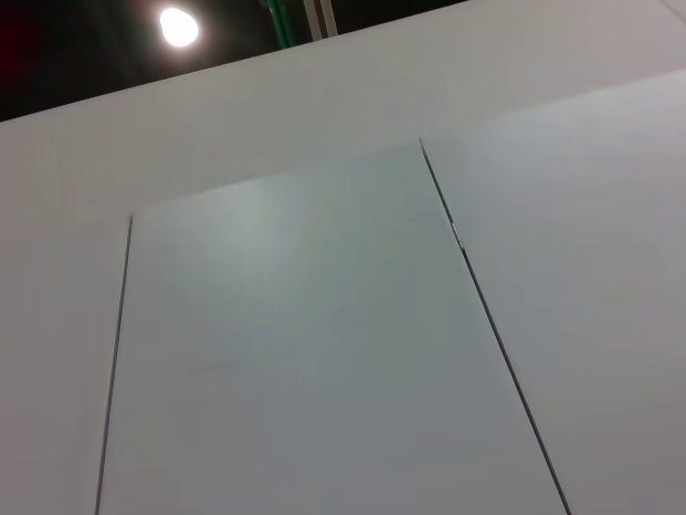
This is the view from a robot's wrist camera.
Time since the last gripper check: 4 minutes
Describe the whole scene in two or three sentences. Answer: Large, plain pale panels fill most of the view, with a greyish panel in the middle bordered by thin dark gaps on its left and right. Above them is a dark background with a bright round light at the upper left. A green strip and some lighter bars are partly visible at the top edge.
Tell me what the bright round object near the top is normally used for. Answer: Lighting up the area
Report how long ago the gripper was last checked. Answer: 4 minutes ago
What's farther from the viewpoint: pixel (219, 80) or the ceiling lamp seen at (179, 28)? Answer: ceiling lamp seen at (179, 28)
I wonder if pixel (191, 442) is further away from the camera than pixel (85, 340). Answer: No
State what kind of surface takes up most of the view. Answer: It is a smooth, pale surface made up of flat panels.
